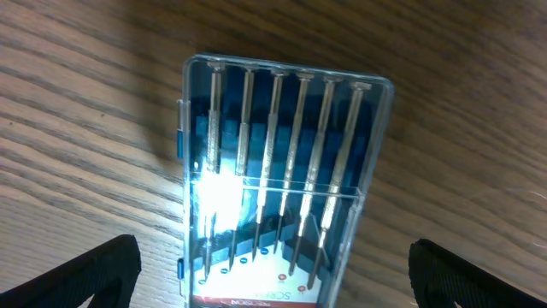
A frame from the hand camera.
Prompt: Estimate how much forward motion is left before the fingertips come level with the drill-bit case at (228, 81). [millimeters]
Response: 29 mm

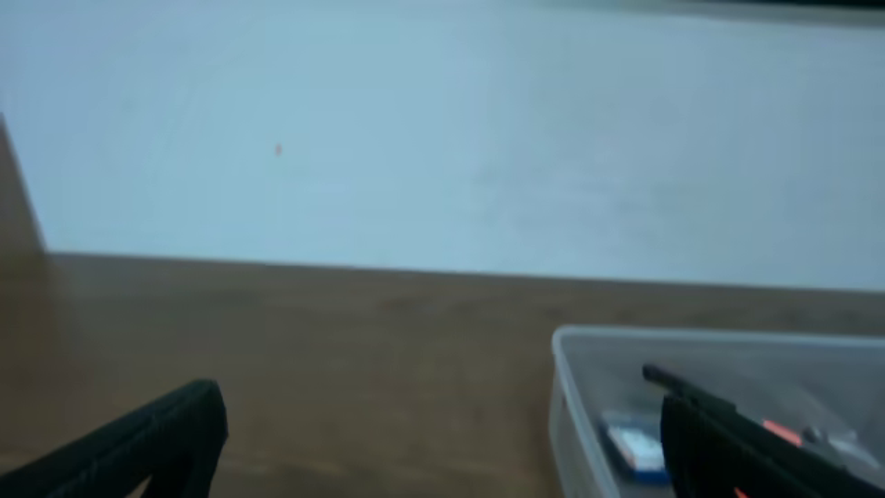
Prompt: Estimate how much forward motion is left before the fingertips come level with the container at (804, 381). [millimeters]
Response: 231 mm

